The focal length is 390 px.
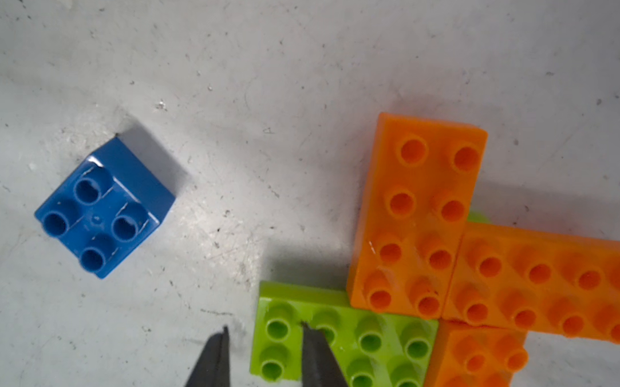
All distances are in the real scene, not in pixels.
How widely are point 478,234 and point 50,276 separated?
16.1 centimetres

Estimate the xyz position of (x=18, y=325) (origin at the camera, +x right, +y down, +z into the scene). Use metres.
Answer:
(-0.122, 0.051, 0.157)

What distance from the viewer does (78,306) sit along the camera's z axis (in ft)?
0.512

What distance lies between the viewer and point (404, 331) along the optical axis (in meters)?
0.147

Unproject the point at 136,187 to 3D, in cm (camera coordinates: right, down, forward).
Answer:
(-5.8, -0.2, 12.4)

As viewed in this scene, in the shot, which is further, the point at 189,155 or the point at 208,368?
the point at 189,155

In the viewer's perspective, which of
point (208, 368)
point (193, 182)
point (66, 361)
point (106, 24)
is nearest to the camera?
point (208, 368)

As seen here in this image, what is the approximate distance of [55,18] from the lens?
0.381 ft

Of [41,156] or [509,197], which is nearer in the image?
[41,156]

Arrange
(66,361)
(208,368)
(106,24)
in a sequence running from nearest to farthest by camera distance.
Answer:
(208,368) < (106,24) < (66,361)

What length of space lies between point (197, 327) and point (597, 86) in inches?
6.78

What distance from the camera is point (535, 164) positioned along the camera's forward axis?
0.151m

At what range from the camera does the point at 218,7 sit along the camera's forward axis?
0.395ft

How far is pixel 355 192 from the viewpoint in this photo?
0.148 metres

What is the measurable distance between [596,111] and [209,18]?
14.0cm

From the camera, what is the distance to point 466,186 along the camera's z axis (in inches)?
5.07

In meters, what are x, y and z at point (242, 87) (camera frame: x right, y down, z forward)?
(-0.024, -0.035, 0.130)

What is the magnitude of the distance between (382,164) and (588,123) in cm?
8.1

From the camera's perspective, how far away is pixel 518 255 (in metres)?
0.139

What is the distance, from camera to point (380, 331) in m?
0.143

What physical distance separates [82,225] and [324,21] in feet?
0.339

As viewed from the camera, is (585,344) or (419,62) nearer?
(419,62)

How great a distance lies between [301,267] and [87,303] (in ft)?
0.291
